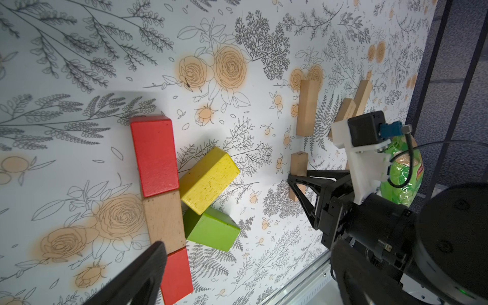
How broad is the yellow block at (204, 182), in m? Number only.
0.039
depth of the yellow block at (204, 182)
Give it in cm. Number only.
16.5
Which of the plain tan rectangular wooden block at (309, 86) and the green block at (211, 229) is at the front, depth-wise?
green block
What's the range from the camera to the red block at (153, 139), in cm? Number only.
13.2
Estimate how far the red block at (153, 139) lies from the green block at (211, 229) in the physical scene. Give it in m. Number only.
0.106
